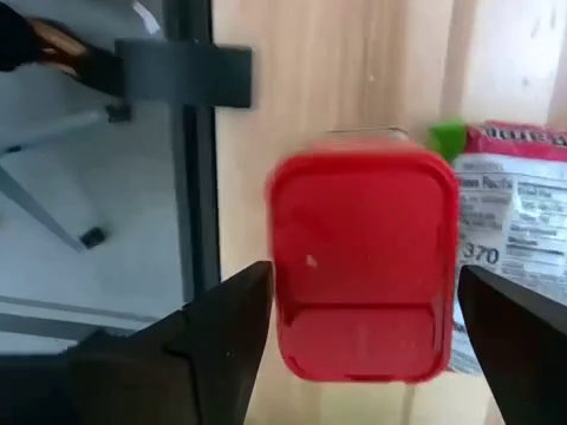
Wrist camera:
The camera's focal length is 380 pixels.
Operator: How much is the width of the red lid in inches? Answer in JSON.
Robot: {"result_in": 1.7}
Operator: What's the depth to the red lid in inches? Answer in JSON.
Robot: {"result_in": 3.5}
